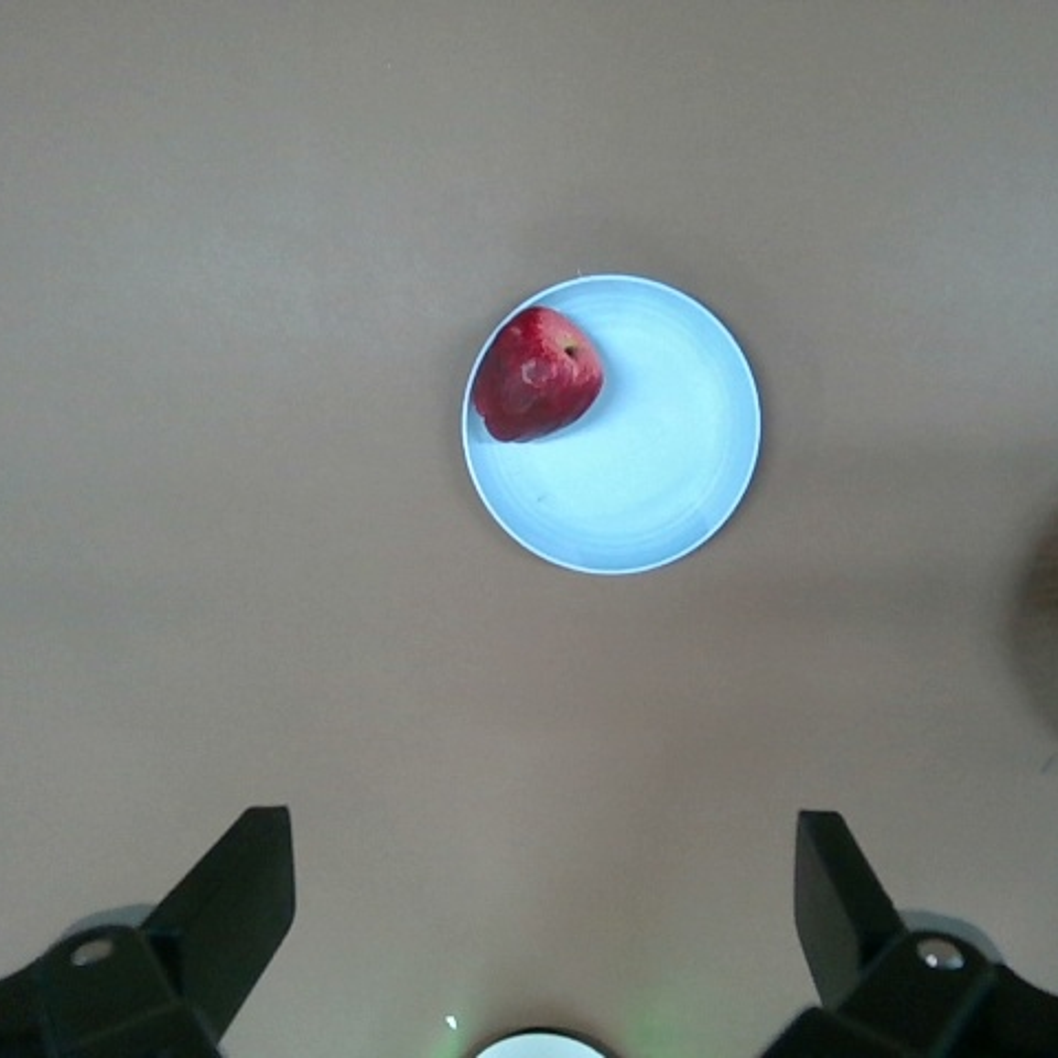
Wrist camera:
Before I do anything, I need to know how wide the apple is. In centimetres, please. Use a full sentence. The span of the apple from edge to edge is 8.2 cm.
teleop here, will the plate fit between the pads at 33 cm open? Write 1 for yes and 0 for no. 1
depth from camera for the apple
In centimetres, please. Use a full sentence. From the viewpoint of this photo, the apple is 52.4 cm away.
